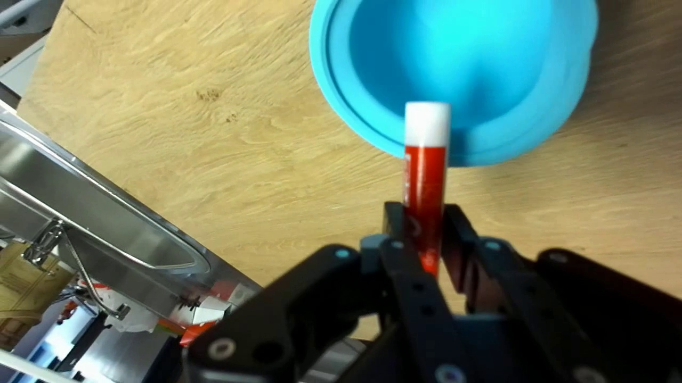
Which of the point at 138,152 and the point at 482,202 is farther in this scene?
the point at 138,152

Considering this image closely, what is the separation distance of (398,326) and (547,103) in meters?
0.099

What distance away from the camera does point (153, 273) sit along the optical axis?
1017mm

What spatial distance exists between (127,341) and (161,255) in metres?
2.721

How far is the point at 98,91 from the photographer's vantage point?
1.220 feet

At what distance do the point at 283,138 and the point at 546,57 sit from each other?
0.730ft

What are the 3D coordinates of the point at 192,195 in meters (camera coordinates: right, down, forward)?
(-0.186, 0.003, 0.480)

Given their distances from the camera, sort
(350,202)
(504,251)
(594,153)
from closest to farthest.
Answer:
(504,251), (594,153), (350,202)

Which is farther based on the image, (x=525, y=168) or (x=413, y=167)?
(x=525, y=168)

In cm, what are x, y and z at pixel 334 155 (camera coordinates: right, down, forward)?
(-0.7, -3.0, 31.5)

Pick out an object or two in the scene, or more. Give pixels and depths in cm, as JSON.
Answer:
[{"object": "marker", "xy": [426, 175], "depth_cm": 14.9}]

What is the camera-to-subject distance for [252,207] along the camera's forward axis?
445 mm

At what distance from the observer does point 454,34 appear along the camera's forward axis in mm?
192

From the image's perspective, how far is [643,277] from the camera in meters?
0.298

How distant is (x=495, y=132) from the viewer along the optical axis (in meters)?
0.154

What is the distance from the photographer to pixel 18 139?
1.925ft

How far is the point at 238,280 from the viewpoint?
82.9 centimetres

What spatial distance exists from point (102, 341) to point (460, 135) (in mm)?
3640
